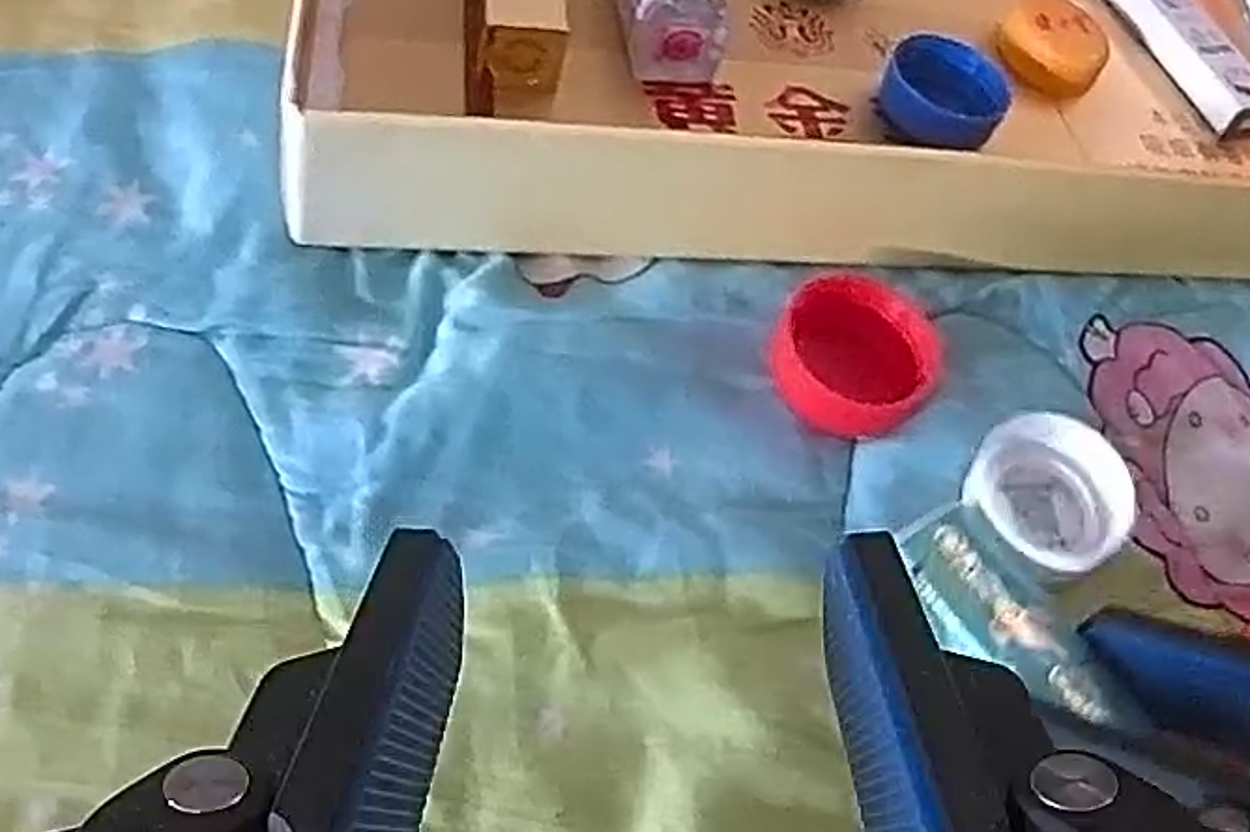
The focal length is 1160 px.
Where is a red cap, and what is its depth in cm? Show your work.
Pixel: (854, 352)
Edges: (783, 312), (921, 405)
Apparent size = sqrt((921 - 783)^2 + (405 - 312)^2) = 166 px
True size ≈ 3.1 cm
Distance from the camera = focal length * true size / apparent size = 1160 * 3.1 / 166 = 21.7 cm
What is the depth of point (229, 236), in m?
0.207
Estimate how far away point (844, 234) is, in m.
0.227
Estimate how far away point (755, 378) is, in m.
0.210
